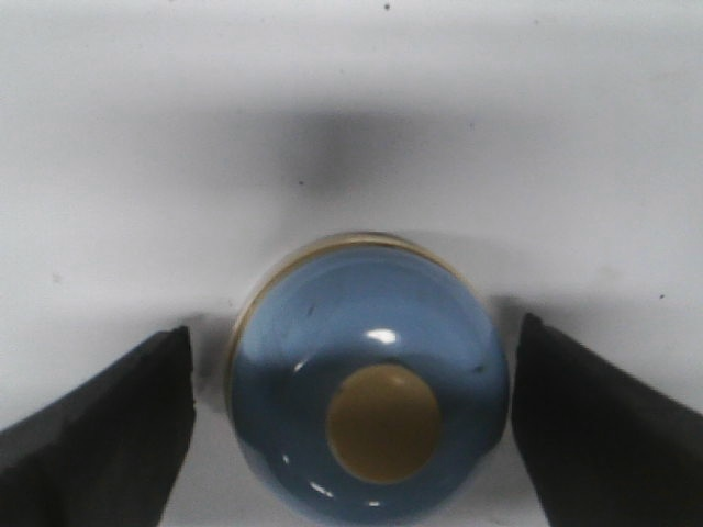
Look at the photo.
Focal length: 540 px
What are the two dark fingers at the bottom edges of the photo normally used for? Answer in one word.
Gripping
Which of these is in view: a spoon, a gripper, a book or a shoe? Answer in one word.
Gripper
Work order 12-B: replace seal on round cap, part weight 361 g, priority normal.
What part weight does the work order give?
361 g
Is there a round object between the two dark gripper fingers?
Yes, a round object sits between the two dark fingers.
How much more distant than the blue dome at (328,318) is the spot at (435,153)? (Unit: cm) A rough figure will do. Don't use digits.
Four centimetres.
